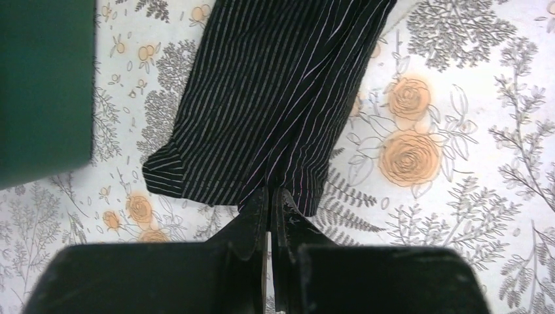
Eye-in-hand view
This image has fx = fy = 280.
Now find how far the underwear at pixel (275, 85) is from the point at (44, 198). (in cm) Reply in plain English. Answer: Between the point at (44, 198) and the underwear at pixel (275, 85), the distance is 28.4 cm.
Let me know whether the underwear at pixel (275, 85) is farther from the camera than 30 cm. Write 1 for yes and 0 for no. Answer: 0
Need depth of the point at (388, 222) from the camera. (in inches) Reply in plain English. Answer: The z-distance from the camera to the point at (388, 222) is 8.1 in.
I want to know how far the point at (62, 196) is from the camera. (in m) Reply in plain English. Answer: The range from the camera to the point at (62, 196) is 0.292 m.
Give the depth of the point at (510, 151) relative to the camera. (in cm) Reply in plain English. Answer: From the lens, the point at (510, 151) is about 17.8 cm away.
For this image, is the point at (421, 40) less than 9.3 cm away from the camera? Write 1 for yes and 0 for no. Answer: 0
